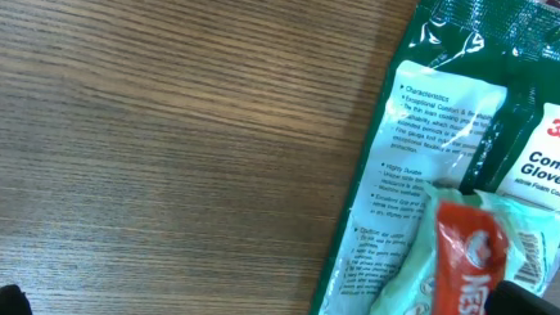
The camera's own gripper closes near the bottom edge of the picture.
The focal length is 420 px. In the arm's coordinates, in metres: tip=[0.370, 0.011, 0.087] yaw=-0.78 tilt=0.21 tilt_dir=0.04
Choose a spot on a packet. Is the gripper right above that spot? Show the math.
Packet: at (525, 86)
Spot straight below the gripper: (235, 169)
Offset right in the image ≈ 0.130 m
Offset up in the image ≈ 0.038 m
Image right, in the arm's axes = (cos(yaw), sin(yaw)) = (cos(-0.78), sin(-0.78)) = (0.711, -0.703)
Image up, in the arm's axes = (-sin(yaw), cos(yaw)) = (0.703, 0.711)
Move = offset right × image right + offset up × image up = 0.130 × (0.711, -0.703) + 0.038 × (0.703, 0.711) = (0.119, -0.064) m
Target = tip + move = (0.370, 0.011) + (0.119, -0.064) = (0.489, -0.053) m
Length of the move = √(0.119² + (-0.064)²) = 0.135 m
Lined up (within 0.02 m)? 0.135 ≥ 0.02, so no
